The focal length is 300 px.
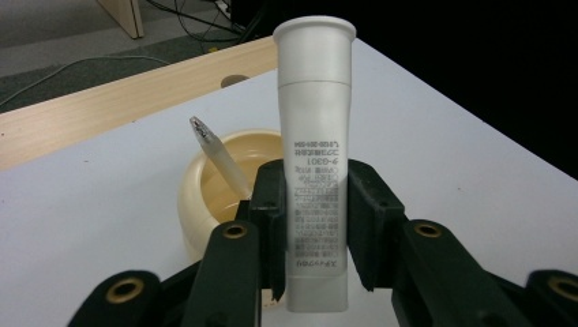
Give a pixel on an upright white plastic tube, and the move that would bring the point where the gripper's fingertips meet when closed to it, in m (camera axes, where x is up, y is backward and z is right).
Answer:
[314, 156], offset (0.010, 0.025, -0.002)

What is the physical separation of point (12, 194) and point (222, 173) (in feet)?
0.644

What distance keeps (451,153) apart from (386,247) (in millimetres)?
354

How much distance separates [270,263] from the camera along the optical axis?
76 mm

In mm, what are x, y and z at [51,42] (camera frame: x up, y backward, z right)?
(563, -1364, -1105)

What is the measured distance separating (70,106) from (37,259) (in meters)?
0.191

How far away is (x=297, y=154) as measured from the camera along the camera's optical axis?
0.090 metres

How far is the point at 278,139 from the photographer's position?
20.1 centimetres

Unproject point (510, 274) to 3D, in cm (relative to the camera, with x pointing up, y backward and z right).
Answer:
(-10.7, -28.3, 21.4)

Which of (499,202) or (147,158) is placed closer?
(147,158)

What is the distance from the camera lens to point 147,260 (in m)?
0.229

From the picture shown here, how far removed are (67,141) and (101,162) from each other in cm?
6.7

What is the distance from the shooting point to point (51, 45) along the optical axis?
135.5 centimetres

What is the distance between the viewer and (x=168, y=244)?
239 millimetres

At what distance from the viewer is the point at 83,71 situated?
4.241ft

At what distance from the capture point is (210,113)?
1.118ft

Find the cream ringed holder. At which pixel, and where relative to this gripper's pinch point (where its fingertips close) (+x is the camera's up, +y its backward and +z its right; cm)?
(198, 198), offset (-1.1, -4.7, -5.9)

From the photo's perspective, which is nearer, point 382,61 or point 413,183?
point 413,183

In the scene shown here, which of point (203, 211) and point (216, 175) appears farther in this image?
point (216, 175)
